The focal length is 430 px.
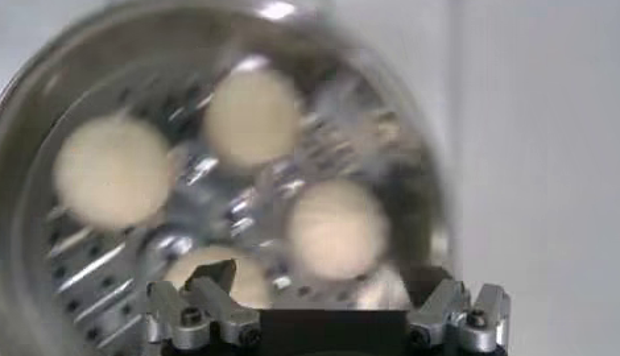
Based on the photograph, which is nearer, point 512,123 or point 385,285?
point 385,285

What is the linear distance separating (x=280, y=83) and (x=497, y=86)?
347mm

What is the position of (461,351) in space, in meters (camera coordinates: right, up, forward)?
(0.050, -0.057, 0.145)

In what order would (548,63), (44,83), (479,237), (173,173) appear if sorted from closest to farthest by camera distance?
1. (44,83)
2. (173,173)
3. (548,63)
4. (479,237)

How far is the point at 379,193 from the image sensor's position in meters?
0.34

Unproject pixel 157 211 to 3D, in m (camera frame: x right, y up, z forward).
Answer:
(-0.111, -0.024, 0.313)

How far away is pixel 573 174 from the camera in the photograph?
0.43 metres

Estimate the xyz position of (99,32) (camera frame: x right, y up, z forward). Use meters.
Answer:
(-0.134, 0.093, 0.268)

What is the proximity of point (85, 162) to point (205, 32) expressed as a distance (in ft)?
0.44

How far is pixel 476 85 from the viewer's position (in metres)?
0.60

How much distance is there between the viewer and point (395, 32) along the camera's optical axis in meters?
0.64

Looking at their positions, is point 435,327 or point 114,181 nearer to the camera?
point 435,327

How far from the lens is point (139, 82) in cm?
33.6

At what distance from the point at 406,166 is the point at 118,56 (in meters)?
0.23

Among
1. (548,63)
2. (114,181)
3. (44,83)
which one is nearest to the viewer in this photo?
(44,83)

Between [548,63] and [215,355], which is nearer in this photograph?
[215,355]

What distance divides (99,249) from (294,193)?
0.490ft

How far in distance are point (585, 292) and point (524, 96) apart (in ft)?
0.77

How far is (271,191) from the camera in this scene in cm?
34.6

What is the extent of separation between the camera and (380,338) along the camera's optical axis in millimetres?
149

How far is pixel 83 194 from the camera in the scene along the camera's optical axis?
279 millimetres

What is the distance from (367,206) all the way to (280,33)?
15.0cm

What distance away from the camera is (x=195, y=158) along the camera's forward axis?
1.096 feet
